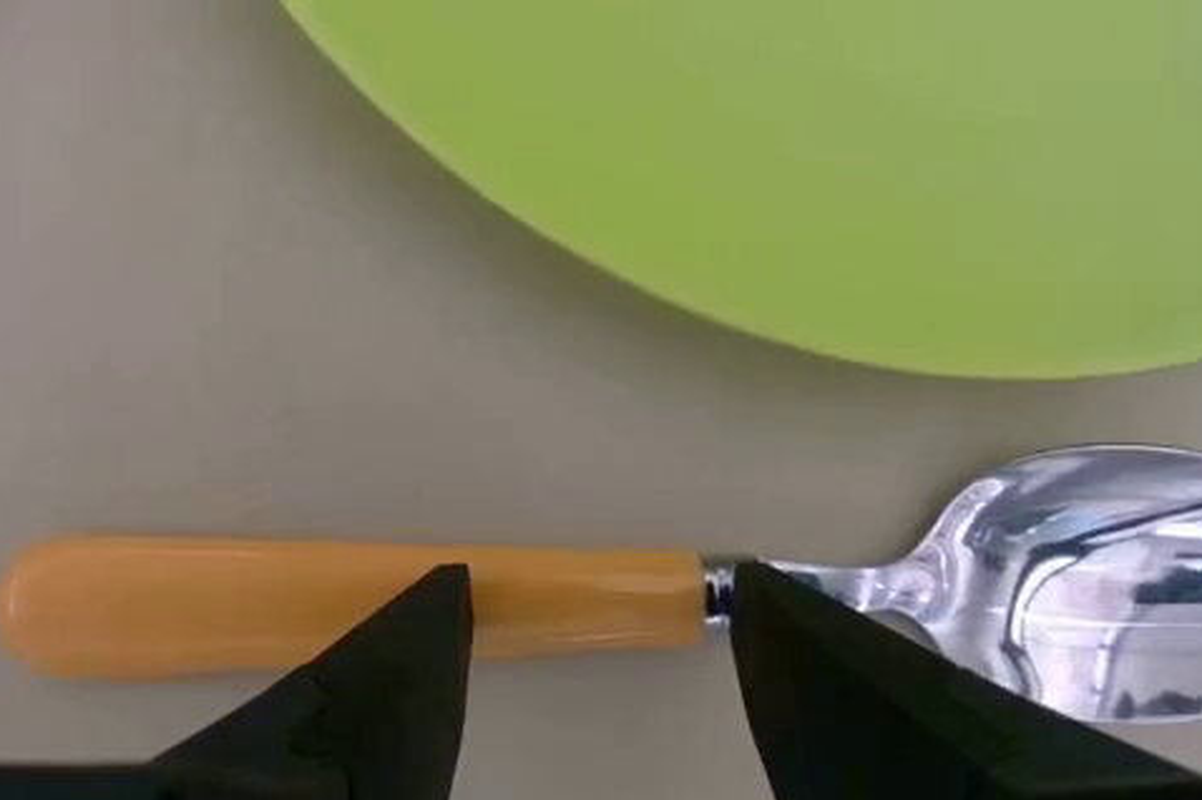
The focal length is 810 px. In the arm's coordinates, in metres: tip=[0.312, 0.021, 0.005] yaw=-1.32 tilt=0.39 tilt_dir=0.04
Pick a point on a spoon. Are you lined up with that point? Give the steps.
Spoon: pixel (665, 597)
Spot straight below the gripper: (591, 588)
Offset right in the picture ~ 0.011 m
Offset up in the picture ~ -0.002 m
Picture right, in the arm's axes = (cos(yaw), sin(yaw)) = (cos(-1.32), sin(-1.32)) = (0.248, -0.969)
Picture up, in the arm's axes = (-sin(yaw), cos(yaw)) = (0.969, 0.248)
Move = offset right * picture right + offset up * picture up = 0.011 * (0.248, -0.969) + (-0.002) * (0.969, 0.248) = (0.001, -0.011) m
New position = tip + move = (0.312, 0.021) + (0.001, -0.011) = (0.313, 0.010) m
Length of the move = sqrt(0.001**2 + (-0.011)**2) = 0.011 m
Lined up (within 0.02 m)? 0.011 < 0.02, so yes
